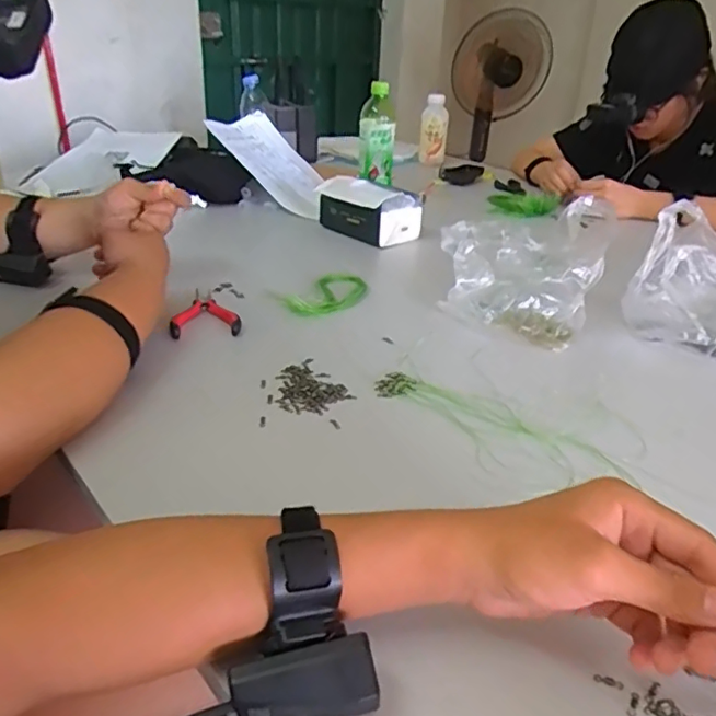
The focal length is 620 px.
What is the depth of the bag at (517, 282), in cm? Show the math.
Opposite edges: (441, 237), (612, 237)
Actual size parallel to the image plane ≈ 19.8 cm
Size in pixels = 612 - 441 = 171 px
Depth = focal length × actual size / size in pixels = 620 × 19.8 / 171 = 71.8 cm
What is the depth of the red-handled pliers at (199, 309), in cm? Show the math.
Opposite edges: (168, 323), (242, 322)
Actual size parallel to the image plane ≈ 8.5 cm
Size in pixels = √((242 - 168)² + (323 - 322)²) = 74 px
Depth = focal length × actual size / size in pixels = 620 × 8.5 / 74 = 71.2 cm
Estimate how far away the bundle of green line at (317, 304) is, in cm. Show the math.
Opposite edges: (287, 308), (365, 282)
Actual size parallel to the image plane ≈ 10.2 cm
Size in pixels = √((365 - 287)² + (308 - 282)²) = 82 px
Depth = focal length × actual size / size in pixels = 620 × 10.2 / 82 = 77.1 cm
